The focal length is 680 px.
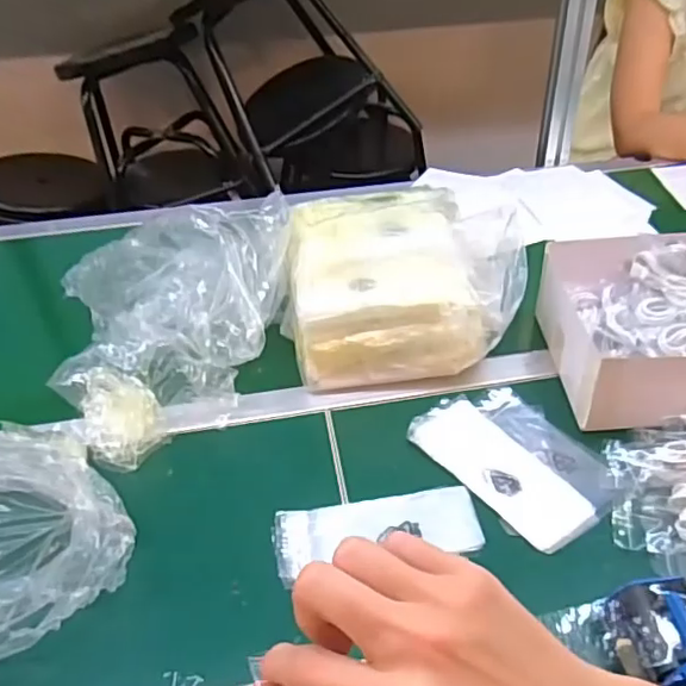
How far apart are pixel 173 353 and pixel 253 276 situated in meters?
0.113

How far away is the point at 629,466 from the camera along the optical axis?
23.34 inches

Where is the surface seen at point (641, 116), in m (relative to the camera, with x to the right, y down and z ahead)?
(0.494, -0.368, 1.139)

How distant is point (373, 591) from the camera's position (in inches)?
9.34

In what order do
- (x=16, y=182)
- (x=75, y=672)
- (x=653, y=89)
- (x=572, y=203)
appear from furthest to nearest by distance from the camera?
(x=16, y=182) > (x=653, y=89) > (x=572, y=203) > (x=75, y=672)

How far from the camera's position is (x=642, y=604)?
454mm

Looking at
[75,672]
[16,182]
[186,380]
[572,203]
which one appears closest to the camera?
[75,672]

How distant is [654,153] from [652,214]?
0.738 ft

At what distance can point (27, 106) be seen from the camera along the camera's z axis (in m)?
1.752

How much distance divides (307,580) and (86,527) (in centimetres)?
35.3

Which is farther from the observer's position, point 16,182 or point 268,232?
point 16,182

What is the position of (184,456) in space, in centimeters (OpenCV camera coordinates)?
(-15.3, 11.3, 65.9)

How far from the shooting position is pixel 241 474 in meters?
0.646

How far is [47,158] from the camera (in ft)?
5.859

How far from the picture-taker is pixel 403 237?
0.725 meters

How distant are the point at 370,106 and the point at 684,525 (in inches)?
58.84

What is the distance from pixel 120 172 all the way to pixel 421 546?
1.615 metres

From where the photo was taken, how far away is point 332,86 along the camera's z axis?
72.70 inches

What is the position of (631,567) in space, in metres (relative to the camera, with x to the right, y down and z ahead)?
(0.234, 0.183, 0.519)

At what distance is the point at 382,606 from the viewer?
0.233 m

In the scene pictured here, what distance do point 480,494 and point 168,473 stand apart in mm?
294

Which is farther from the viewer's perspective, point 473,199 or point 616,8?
point 616,8

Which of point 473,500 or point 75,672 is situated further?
point 473,500
